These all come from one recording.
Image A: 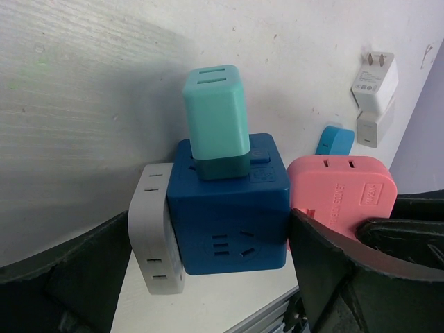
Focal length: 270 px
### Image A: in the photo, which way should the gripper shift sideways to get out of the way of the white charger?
Right

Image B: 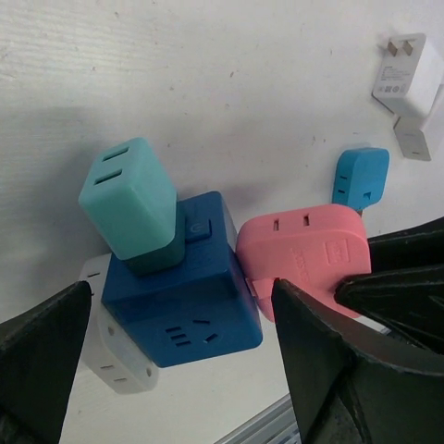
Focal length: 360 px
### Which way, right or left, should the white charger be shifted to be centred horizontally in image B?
Left

